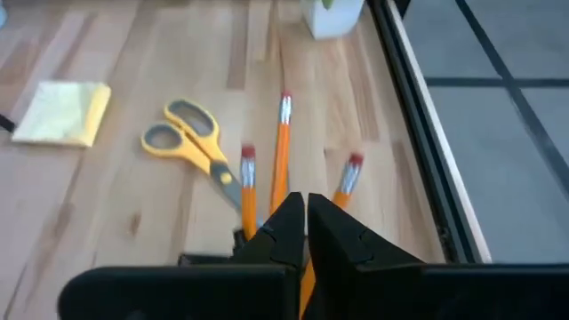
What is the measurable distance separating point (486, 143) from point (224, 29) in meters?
1.39

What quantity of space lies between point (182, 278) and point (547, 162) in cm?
174.5

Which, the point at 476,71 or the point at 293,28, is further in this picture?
the point at 476,71

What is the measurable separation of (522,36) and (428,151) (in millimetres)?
2100

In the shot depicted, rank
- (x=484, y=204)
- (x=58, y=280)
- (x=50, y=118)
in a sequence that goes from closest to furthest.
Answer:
(x=58, y=280) → (x=50, y=118) → (x=484, y=204)

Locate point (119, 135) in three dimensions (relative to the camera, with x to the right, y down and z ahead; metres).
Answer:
(-0.177, -0.024, 0.311)

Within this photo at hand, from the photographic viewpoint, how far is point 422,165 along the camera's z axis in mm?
293

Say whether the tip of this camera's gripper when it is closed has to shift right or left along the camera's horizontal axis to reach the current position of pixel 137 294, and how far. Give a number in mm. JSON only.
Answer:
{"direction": "left", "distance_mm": 28}

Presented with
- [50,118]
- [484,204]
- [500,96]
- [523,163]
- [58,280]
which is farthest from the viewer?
[500,96]

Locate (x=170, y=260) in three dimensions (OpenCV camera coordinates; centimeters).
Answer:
(-9.7, 8.8, 24.7)

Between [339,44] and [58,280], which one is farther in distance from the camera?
[339,44]

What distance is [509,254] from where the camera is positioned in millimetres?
1086

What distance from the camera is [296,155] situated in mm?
304

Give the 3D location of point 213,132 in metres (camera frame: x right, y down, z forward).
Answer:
(-0.073, -0.026, 0.304)

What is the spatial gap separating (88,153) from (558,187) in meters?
1.68

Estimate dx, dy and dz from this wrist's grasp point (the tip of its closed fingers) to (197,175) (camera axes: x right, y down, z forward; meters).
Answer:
(-0.095, 0.000, 0.180)

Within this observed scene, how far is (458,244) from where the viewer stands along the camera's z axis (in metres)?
0.24

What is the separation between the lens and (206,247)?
0.25m

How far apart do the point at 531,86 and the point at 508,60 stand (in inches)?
7.92

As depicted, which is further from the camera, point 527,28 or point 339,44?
point 527,28

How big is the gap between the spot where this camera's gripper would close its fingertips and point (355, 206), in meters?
0.18

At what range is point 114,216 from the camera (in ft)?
0.87

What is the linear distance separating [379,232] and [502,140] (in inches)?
56.90

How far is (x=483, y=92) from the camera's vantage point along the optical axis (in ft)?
4.91

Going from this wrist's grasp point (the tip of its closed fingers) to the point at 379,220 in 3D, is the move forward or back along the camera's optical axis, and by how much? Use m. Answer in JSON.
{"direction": "forward", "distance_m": 0.160}

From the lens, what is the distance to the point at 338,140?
0.32m

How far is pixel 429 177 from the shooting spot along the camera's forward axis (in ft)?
0.91
